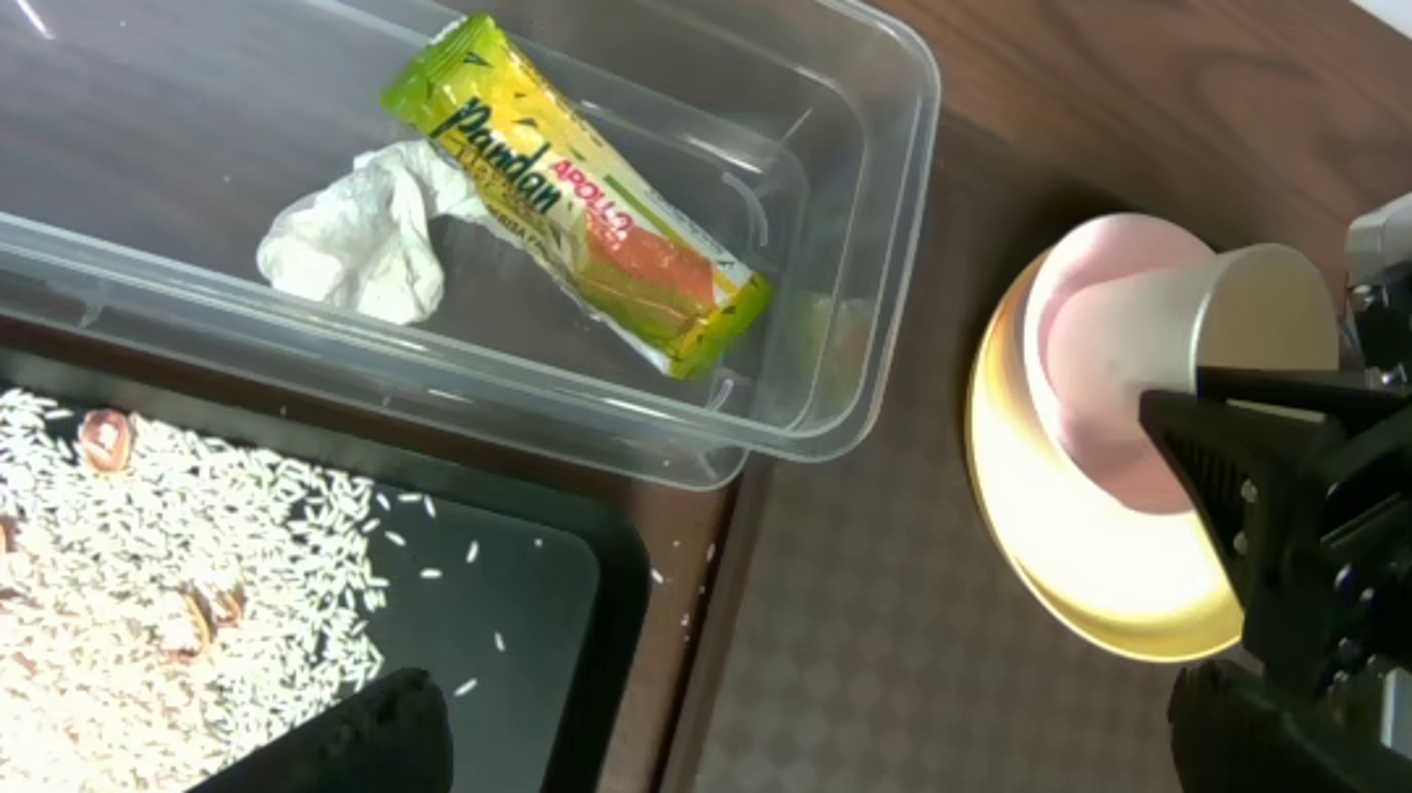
[request] Looking at the picture, is the white tissue down or up from the yellow plate seen at (1122, 569)? Just say which.
A. down
B. up
[reply] B
[request] In image coordinates, must the green-and-yellow wrapper move up or down to reach the yellow plate seen at (1122, 569)?
A. up
B. down
[reply] B
[request] Direction check: does moving the white tissue to the yellow plate seen at (1122, 569) mean going left or right in the image?
A. right
B. left
[reply] A
[request] Relative to the yellow plate seen at (1122, 569), which way is the green-and-yellow wrapper in the photo: right or left?
A. right
B. left
[reply] B
